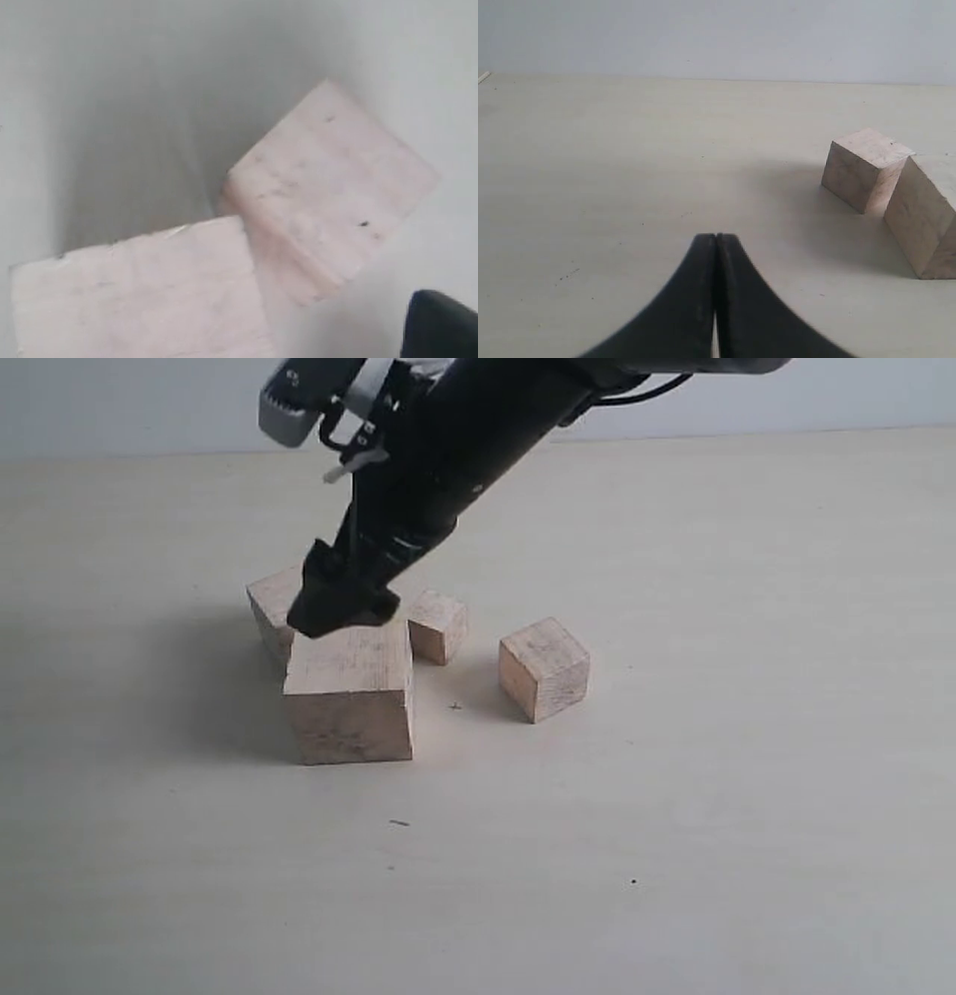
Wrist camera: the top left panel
From the wrist cam's point of view, where is the largest cube seen at column 150, row 343 relative to the gripper's aim, horizontally and vertically? Reply in plain English. Answer: Shift it 9 mm to the left and 39 mm down.
How far ahead along the tool axis is the largest cube seen at column 150, row 343 from the TCP? Reply in plain English. Answer: About 44 mm, forward only.
